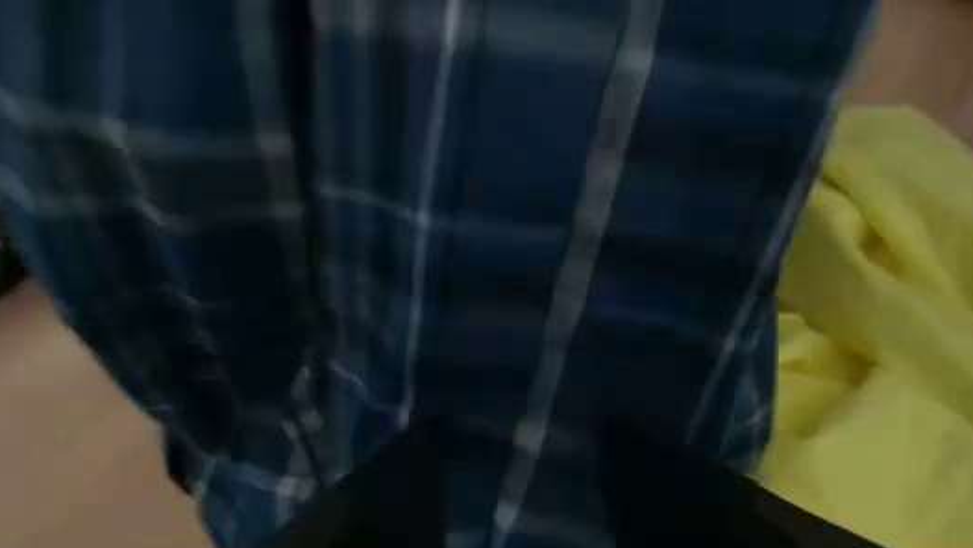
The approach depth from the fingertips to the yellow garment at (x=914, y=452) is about 11 centimeters.
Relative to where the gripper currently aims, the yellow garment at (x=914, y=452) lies 16 centimeters to the right and 7 centimeters down.
